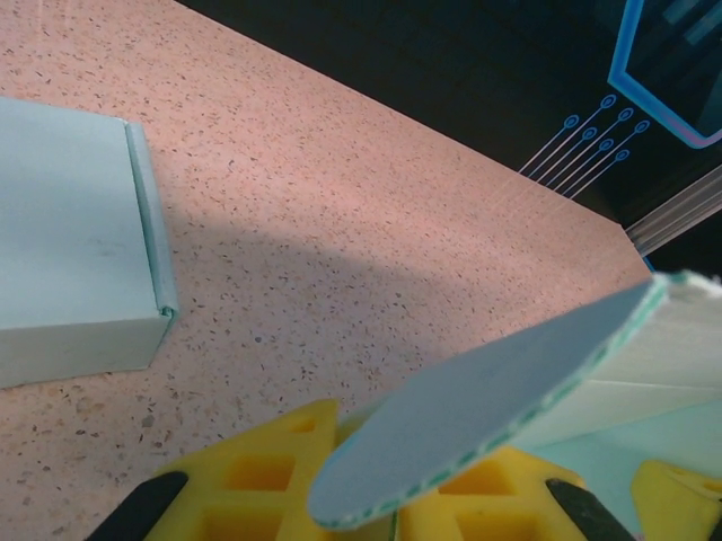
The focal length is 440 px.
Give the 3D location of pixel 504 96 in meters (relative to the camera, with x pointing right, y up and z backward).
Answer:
(0.158, 0.190, -0.479)

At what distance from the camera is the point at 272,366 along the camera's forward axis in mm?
214

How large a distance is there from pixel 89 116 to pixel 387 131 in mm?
293

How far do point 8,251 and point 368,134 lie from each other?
0.316 meters

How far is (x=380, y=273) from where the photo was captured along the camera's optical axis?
0.984 feet

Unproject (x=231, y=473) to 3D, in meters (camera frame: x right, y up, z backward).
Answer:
(-0.019, -0.030, -0.065)

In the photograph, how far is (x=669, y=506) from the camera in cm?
14.4

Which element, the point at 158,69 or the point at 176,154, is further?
the point at 158,69

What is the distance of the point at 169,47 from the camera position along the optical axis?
0.319 m

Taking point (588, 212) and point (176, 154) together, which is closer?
point (176, 154)

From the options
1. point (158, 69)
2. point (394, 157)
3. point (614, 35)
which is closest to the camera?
point (158, 69)

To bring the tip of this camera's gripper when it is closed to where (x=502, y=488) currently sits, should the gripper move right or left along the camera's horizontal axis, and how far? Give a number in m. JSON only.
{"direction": "right", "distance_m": 0.019}

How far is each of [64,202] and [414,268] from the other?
22.3cm

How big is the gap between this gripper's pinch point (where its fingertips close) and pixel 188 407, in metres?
0.117

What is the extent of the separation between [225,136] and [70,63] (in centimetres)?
9.5

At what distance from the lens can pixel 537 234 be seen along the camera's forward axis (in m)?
0.484

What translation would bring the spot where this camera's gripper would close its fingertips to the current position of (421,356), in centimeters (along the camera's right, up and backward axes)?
(3.6, -2.0, -18.1)

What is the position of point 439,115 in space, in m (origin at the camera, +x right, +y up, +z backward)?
(0.087, 0.172, -0.487)

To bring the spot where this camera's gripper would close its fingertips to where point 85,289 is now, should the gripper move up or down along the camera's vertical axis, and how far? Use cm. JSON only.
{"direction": "up", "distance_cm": 2.8}

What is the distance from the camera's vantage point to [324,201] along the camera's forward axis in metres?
0.312

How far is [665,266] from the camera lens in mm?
671

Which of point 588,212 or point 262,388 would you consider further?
point 588,212

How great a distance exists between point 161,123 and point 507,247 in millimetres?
316

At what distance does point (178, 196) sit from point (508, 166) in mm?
440

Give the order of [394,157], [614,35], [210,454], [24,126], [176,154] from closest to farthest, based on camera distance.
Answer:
[210,454] < [24,126] < [176,154] < [394,157] < [614,35]

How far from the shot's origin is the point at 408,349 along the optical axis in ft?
0.890

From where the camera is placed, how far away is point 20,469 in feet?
0.466
